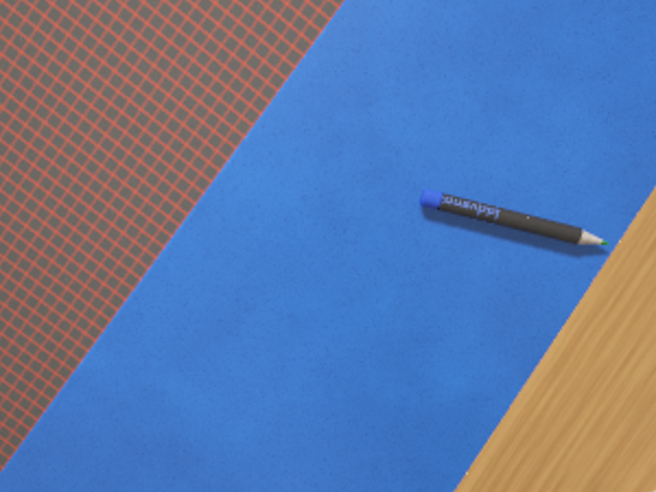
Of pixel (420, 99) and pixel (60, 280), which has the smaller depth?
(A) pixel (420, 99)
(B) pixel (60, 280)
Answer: A
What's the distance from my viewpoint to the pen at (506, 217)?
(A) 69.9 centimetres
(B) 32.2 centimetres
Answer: B
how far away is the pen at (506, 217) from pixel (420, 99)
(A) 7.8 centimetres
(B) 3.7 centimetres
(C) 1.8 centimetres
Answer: A
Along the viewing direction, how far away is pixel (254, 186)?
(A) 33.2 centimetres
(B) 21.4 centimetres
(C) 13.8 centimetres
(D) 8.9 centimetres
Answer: A
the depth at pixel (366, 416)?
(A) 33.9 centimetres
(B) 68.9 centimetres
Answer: A
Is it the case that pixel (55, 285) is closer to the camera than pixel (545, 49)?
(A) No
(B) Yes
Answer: A
